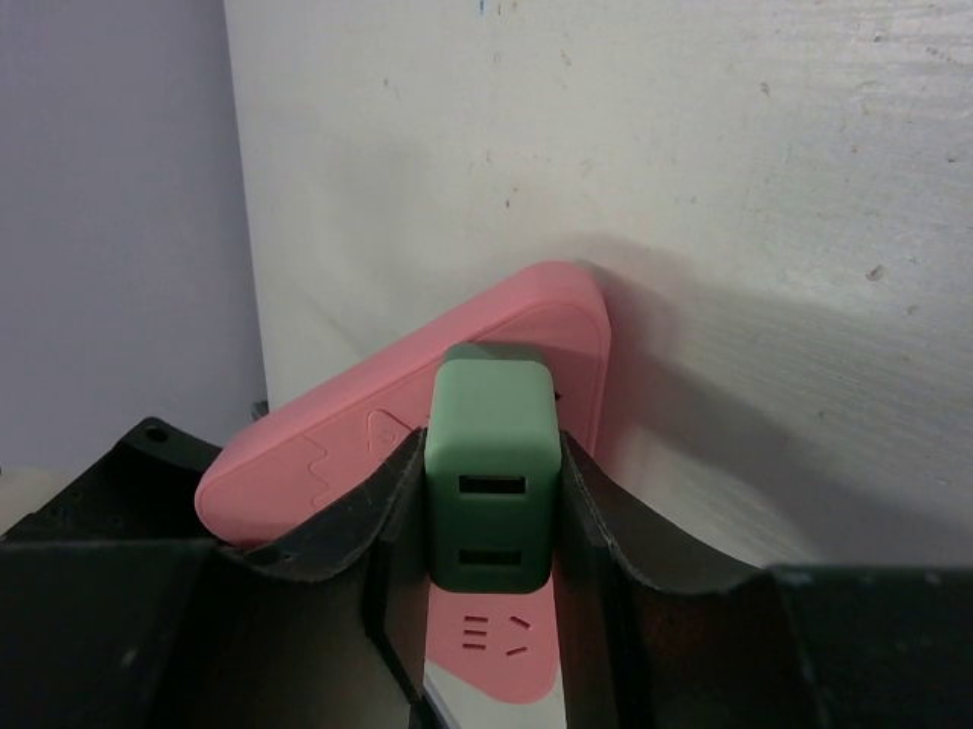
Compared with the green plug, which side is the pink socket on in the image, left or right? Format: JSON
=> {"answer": "left"}
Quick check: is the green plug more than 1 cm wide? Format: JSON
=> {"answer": true}
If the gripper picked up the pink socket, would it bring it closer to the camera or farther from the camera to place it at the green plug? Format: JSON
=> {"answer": "closer"}
